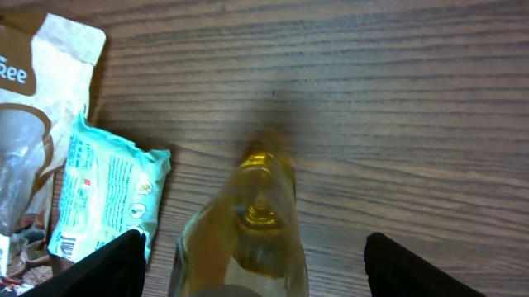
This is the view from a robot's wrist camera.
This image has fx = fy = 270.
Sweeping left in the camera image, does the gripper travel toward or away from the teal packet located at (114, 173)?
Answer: toward
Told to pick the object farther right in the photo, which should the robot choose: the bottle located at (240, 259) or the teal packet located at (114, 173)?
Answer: the bottle
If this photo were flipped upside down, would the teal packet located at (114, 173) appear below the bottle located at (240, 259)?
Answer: yes
